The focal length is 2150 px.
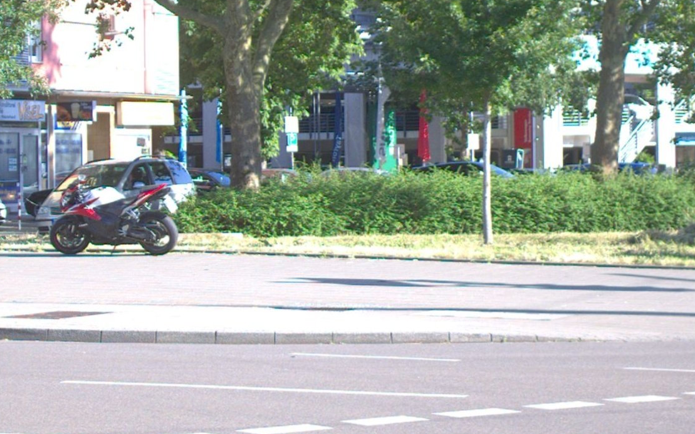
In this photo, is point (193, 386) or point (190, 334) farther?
point (190, 334)

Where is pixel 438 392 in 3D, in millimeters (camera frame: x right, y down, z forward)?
(567, 1091, 13470)

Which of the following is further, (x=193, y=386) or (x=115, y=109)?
(x=115, y=109)

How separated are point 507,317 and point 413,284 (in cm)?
419

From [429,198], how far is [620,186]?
165 inches

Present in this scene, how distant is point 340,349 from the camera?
1736 centimetres

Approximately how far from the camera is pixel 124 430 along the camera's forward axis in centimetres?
1155

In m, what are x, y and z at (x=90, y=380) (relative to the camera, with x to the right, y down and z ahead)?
(-1.73, 1.10, 14.40)

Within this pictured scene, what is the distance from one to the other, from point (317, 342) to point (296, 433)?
676cm

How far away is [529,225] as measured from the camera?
34.9 metres

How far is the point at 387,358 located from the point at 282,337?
8.19ft

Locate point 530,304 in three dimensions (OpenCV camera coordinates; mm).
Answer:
(1873, 891, 22117)

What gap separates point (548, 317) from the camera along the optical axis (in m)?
20.3

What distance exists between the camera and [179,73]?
69.0m

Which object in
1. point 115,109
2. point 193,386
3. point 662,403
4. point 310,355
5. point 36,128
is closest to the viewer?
point 662,403

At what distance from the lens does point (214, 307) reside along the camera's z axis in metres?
21.5

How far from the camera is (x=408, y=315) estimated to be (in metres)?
20.5

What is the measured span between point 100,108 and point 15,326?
146 ft

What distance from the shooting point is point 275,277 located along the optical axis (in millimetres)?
25550

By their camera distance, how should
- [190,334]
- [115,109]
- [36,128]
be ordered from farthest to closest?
[115,109] → [36,128] → [190,334]

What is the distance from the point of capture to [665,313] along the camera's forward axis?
21.3m

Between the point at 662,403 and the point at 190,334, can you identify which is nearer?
the point at 662,403

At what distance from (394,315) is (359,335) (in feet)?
6.47
